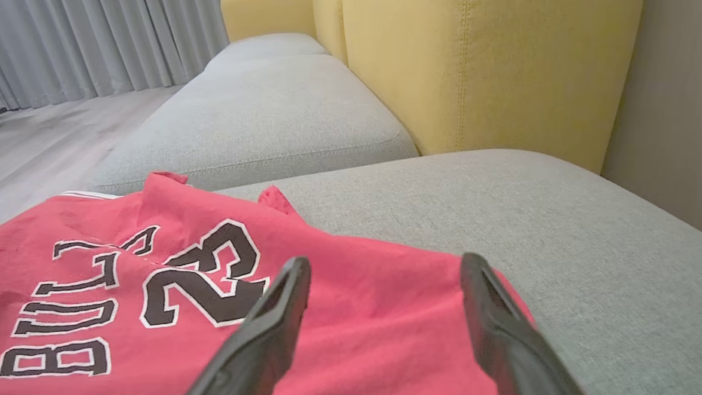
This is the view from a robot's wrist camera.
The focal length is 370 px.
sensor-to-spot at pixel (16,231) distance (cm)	29.1
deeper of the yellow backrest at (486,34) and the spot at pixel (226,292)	yellow backrest at (486,34)
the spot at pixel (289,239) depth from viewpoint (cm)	23.8
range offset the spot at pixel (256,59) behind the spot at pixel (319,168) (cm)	89.6
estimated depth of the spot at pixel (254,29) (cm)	273.1
